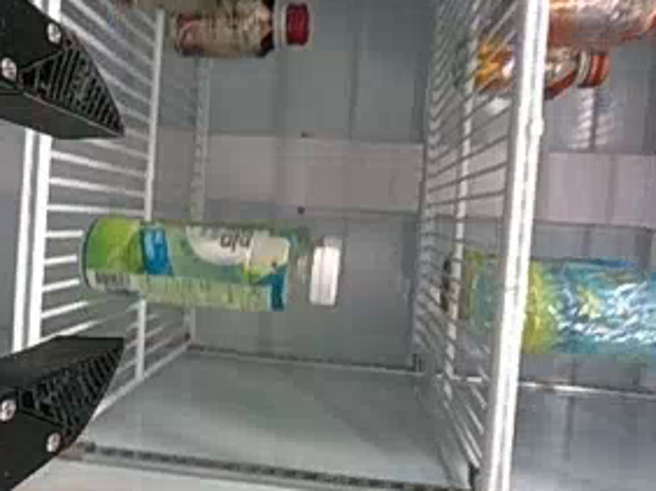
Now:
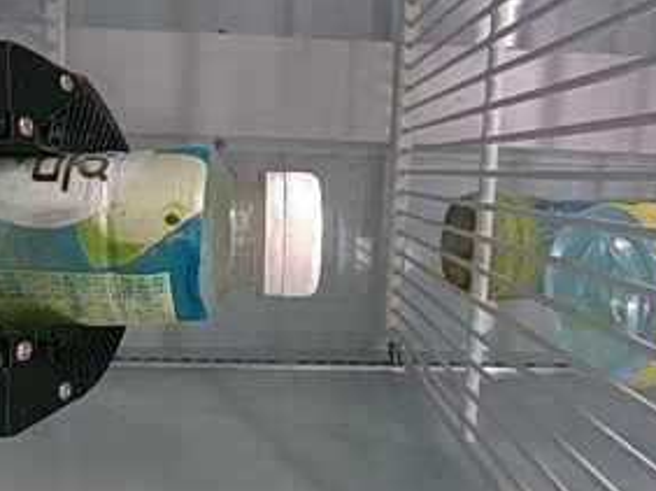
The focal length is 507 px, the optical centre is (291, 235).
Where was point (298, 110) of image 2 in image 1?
[355, 189]
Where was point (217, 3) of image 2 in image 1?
[304, 118]
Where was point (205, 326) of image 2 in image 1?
[284, 336]
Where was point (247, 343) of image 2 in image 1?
[313, 350]
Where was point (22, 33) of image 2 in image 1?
[181, 138]
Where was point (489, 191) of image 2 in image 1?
[458, 251]
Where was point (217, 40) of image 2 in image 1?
[299, 143]
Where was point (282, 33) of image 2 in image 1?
[346, 137]
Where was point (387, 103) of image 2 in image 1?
[417, 186]
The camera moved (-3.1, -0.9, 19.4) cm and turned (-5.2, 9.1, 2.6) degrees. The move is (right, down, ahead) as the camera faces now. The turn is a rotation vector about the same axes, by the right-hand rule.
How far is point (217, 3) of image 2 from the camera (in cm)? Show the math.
Match in image 1: (304, 118)
Lens distortion: small
Corrected for the turn = (304, 118) rotated by (5.2, -9.1, -2.6) degrees = (216, 68)
Parallax in y = 68 - 3 = 65 px
Pixels from centre = 68 - 235 = -167 px
Depth = (focal length * move down - pixels from centre * move ahead) / parallax = (507 * (-0.9) - (-167) * 19.4) / 65 = (-456.3 - (-3239.8)) / 65 = 2783.5 / 65 = 42.8 cm
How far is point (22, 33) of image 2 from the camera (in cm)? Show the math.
Match in image 1: (181, 138)
Lens distortion: small
Corrected for the turn = (181, 138) rotated by (5.2, -9.1, -2.6) degrees = (84, 90)
Parallax in x = 84 - 22 = 62 px
Pixels from centre = 84 - 291 = -207 px
Depth = (focal length * move right - pixels from centre * move ahead) / parallax = (507 * (-3.1) - (-207) * 19.4) / 62 = (-1571.7 - (-4015.8)) / 62 = 2444.1 / 62 = 39.4 cm
